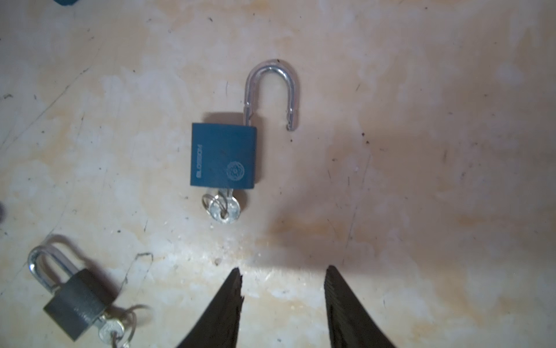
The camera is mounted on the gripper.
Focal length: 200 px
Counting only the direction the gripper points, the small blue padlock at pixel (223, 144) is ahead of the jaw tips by 0.04 meters.
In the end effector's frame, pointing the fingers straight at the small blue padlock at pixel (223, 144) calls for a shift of 0.03 meters to the left and 0.05 meters up.
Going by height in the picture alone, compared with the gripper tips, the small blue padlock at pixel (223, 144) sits higher.
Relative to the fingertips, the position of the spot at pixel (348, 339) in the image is lower.
